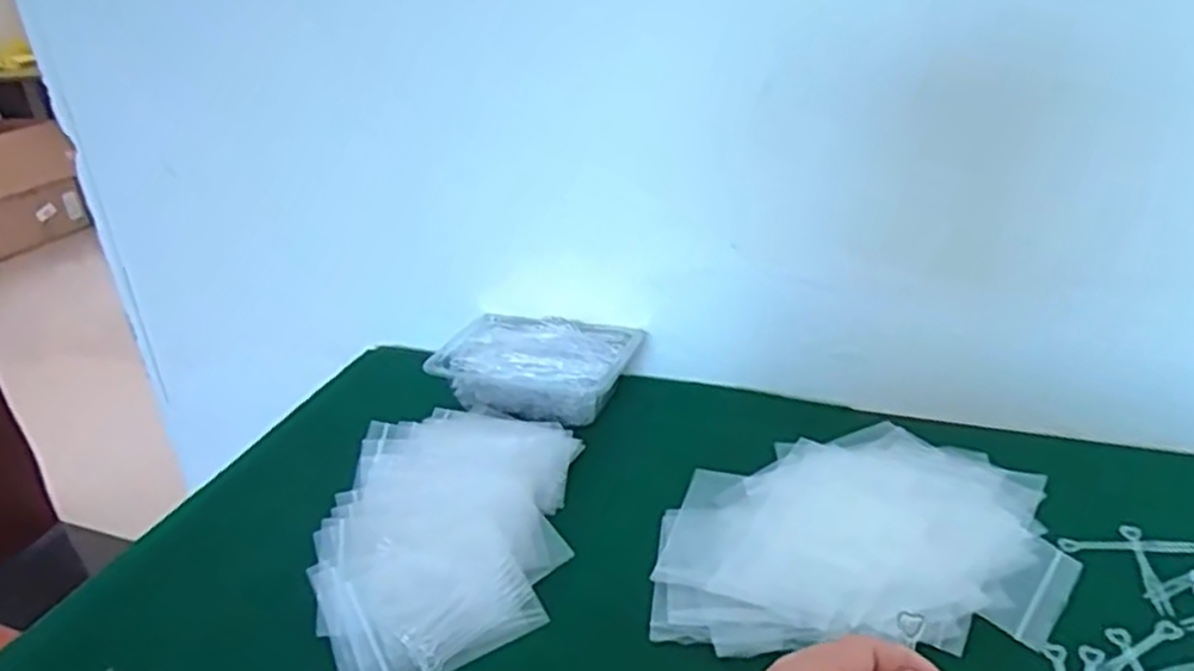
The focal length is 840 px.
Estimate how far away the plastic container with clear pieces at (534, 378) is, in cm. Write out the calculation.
Endpoints: (430, 356), (615, 384)
True size ≈ 17.8 cm
Size in the image = √((615 − 430)² + (384 − 356)²) = 187 px
Distance from the camera = focal length × true size ÷ size in the image = 840 × 17.8 ÷ 187 = 80.0 cm
